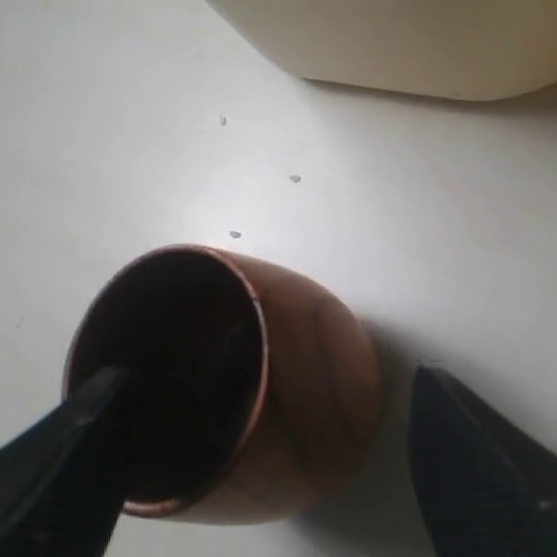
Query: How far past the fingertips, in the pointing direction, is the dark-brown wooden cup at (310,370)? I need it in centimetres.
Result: 1.9cm
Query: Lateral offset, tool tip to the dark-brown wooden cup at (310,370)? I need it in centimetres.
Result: Right: 0.8cm
